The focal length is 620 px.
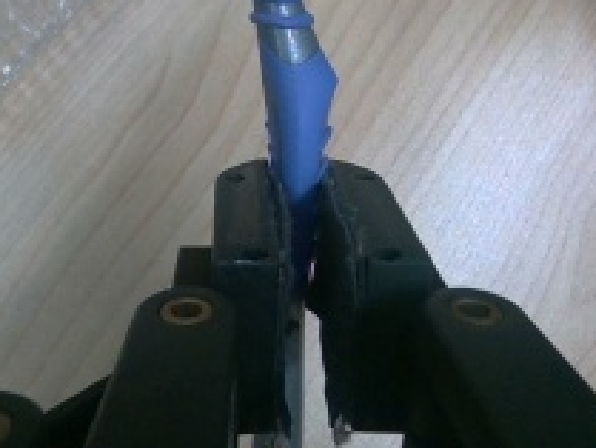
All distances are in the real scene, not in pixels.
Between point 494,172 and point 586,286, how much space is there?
0.040 metres

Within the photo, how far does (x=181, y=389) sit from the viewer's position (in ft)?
0.199

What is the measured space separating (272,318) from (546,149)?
0.128m

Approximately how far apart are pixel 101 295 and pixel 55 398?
0.029 metres

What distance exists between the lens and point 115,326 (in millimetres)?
159

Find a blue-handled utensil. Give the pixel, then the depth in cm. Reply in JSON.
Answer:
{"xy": [289, 92], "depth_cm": 8.8}

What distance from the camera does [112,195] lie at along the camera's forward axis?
0.161 m

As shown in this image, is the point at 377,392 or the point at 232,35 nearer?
the point at 377,392

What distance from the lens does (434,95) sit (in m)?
0.175

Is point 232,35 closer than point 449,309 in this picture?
No

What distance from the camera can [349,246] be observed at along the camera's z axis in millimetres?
82

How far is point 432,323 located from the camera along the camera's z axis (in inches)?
2.86

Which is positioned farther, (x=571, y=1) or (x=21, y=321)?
(x=571, y=1)

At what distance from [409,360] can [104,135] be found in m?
0.112

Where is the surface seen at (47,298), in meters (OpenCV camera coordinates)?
(-0.066, 0.019, 0.157)

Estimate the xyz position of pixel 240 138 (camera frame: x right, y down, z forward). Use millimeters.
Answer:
(-16, -23, 167)

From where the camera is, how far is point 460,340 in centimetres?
6.9

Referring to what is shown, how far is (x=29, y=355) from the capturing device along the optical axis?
0.156m
